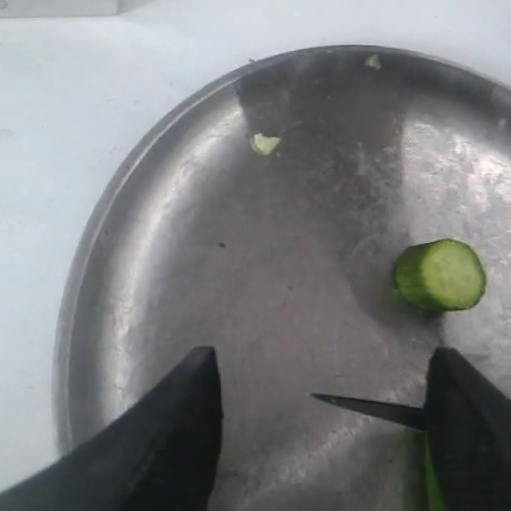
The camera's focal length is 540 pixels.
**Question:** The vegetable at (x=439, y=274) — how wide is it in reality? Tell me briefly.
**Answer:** 3.4cm wide.

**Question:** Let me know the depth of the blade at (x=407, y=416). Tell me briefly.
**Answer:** Maybe 18.9cm.

